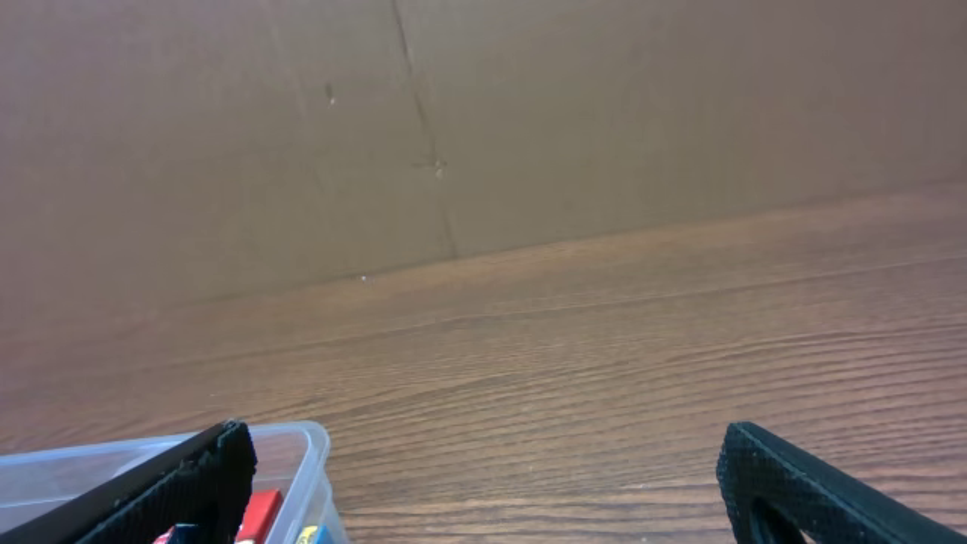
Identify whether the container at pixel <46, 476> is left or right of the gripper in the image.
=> left
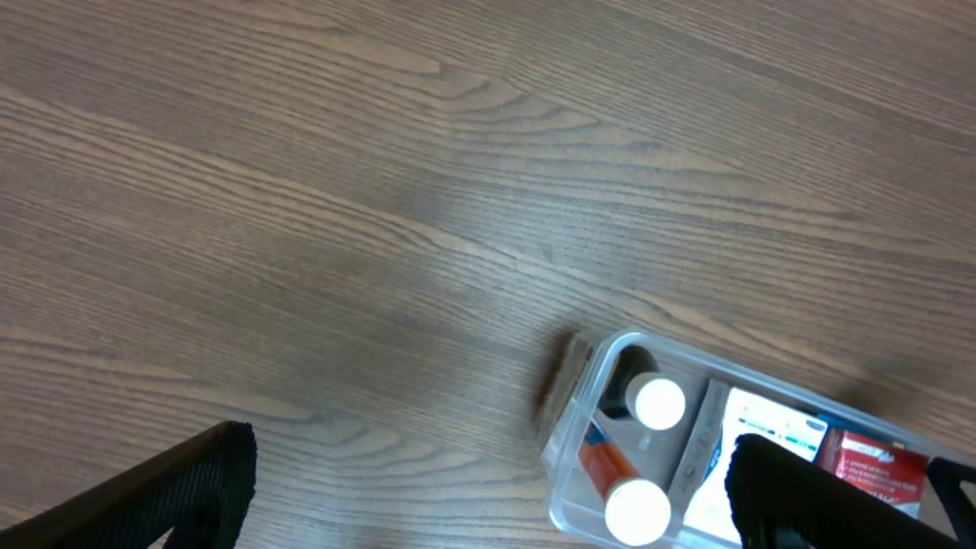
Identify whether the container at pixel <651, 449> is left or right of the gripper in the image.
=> right
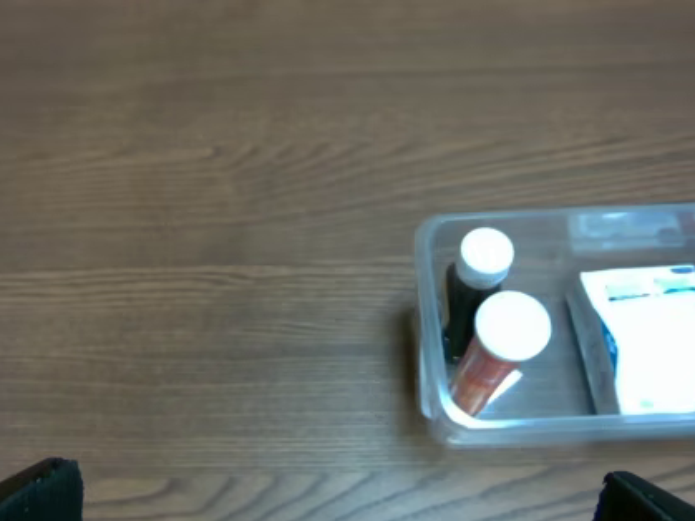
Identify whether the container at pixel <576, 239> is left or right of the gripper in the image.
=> right
